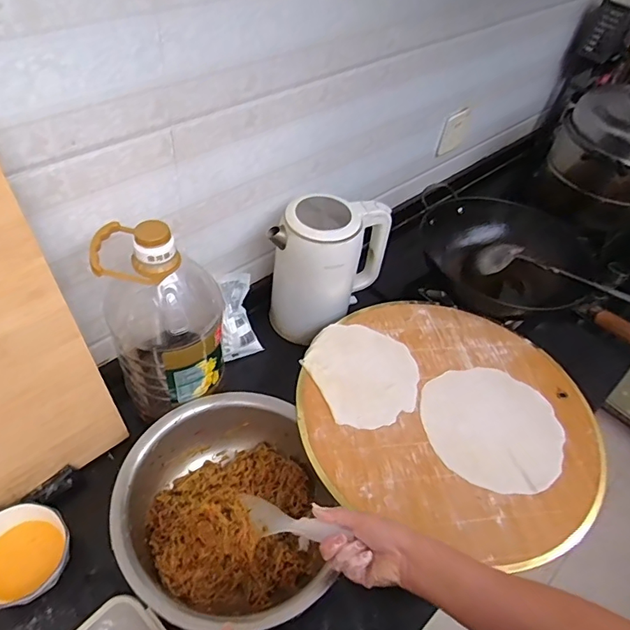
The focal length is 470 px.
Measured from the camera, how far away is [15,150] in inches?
19.36

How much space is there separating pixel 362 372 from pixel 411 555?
31.6 cm

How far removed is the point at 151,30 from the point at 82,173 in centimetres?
17.7

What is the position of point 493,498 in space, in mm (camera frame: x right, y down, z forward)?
(240, 249, 638)

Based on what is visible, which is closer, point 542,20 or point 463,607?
point 463,607

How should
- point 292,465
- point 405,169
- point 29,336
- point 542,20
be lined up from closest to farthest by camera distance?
point 29,336
point 292,465
point 405,169
point 542,20

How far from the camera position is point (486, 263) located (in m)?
0.999

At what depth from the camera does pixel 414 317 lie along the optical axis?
2.819 ft

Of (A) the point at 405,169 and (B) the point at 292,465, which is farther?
(A) the point at 405,169

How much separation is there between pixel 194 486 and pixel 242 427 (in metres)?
0.115

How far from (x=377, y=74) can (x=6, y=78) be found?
0.605 meters

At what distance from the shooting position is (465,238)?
1.036 m

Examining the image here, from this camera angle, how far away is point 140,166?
61.1 cm

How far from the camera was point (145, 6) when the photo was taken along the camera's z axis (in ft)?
1.690

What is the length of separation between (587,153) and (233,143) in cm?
80.8

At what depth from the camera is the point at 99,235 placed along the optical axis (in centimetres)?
56.9

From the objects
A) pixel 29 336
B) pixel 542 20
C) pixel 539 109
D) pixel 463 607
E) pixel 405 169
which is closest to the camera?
pixel 463 607

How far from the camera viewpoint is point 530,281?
97.4 cm

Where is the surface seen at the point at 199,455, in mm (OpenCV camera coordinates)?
(-183, 223, 722)

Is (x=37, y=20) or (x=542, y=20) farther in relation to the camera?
(x=542, y=20)

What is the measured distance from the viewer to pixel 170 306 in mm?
596

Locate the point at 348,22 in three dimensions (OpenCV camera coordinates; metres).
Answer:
(0.048, -0.438, 0.742)

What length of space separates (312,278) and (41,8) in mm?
498
